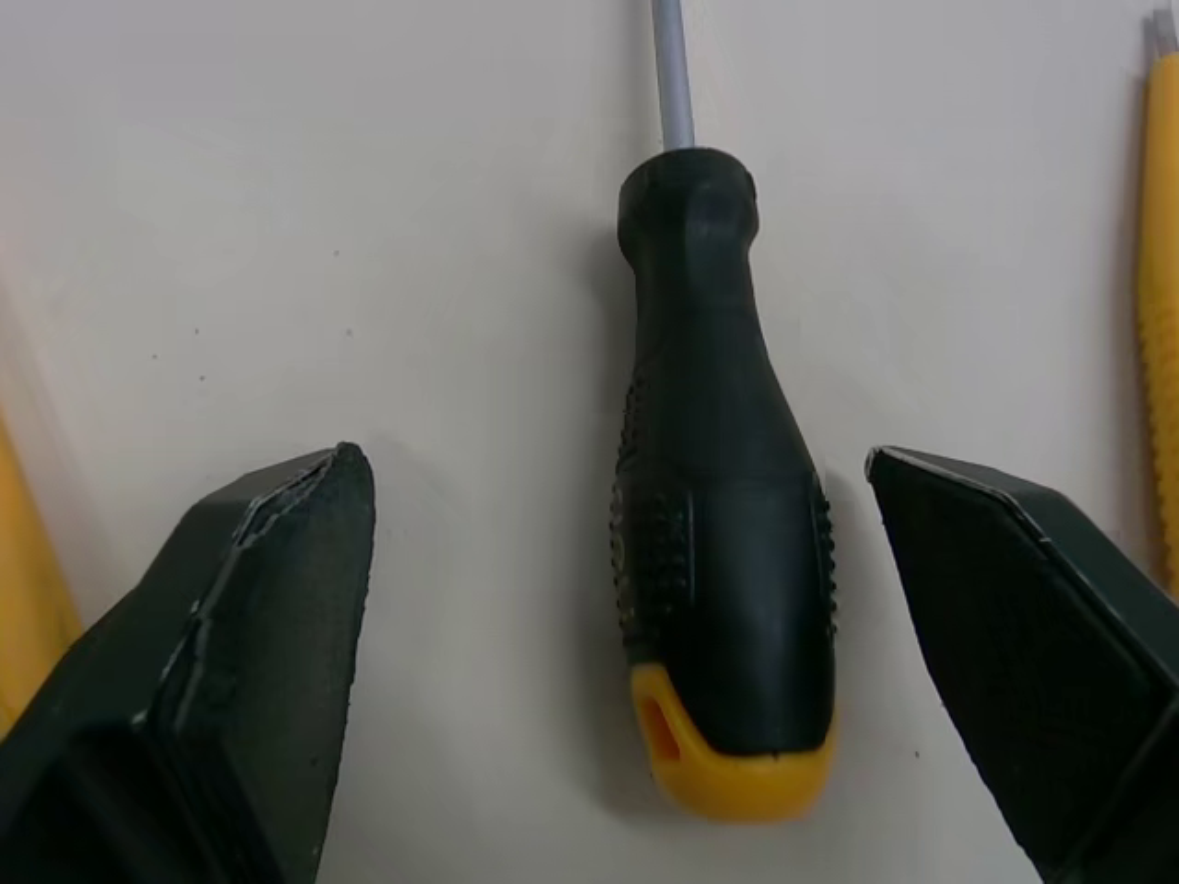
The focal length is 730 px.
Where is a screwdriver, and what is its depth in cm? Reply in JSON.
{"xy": [723, 547], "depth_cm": 8.2}
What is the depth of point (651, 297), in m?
0.102
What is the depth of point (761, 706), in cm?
7.8
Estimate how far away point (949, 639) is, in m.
0.079
